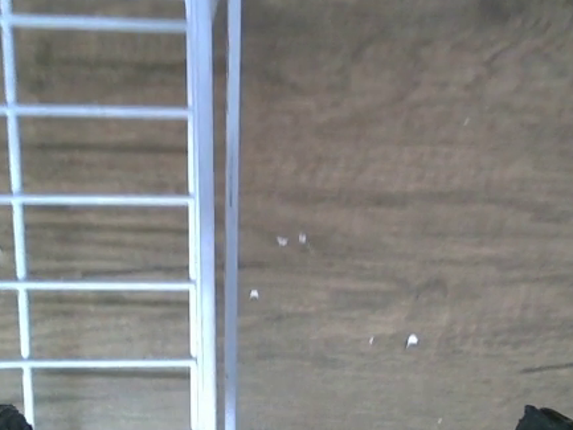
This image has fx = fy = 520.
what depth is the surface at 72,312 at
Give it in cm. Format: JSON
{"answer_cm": 20.5}

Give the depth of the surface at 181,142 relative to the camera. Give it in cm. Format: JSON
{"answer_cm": 20.6}

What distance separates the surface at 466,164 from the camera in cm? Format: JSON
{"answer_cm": 21.7}

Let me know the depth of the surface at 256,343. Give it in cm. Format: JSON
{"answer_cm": 21.3}

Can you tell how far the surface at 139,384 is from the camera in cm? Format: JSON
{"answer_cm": 20.9}

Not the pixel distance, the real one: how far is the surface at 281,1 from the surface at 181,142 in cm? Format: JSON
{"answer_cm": 6.7}

